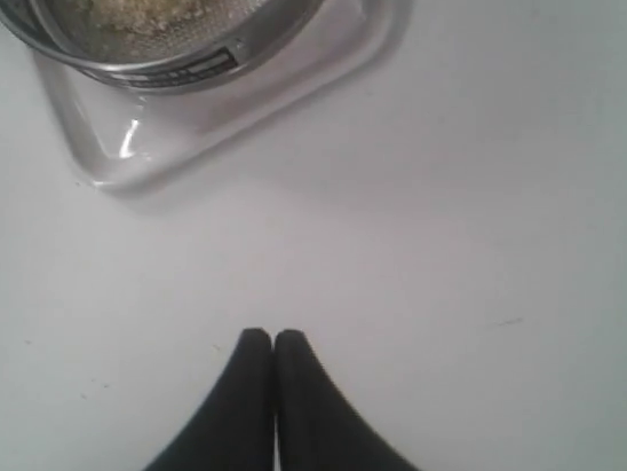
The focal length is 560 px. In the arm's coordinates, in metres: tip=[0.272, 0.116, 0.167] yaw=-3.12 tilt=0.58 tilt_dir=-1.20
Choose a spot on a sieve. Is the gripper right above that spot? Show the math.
Sieve: pixel (221, 37)
Spot straight below the gripper: (329, 371)
Offset right in the picture ≈ -0.046 m
Offset up in the picture ≈ 0.154 m
Picture right, in the arm's axes = (cos(yaw), sin(yaw)) = (cos(-3.12), sin(-3.12)) = (-1.000, -0.022)
Picture up, in the arm's axes = (-sin(yaw), cos(yaw)) = (0.022, -1.000)
Move = offset right × picture right + offset up × picture up = -0.046 × (-1.000, -0.022) + 0.154 × (0.022, -1.000) = (0.049, -0.153) m
Goal = tip + move = (0.272, 0.116) + (0.049, -0.153) = (0.321, -0.037) m
Length of the move = √(0.049² + (-0.153)²) = 0.161 m
Lined up (within 0.02 m)? 0.161 ≥ 0.02, so no
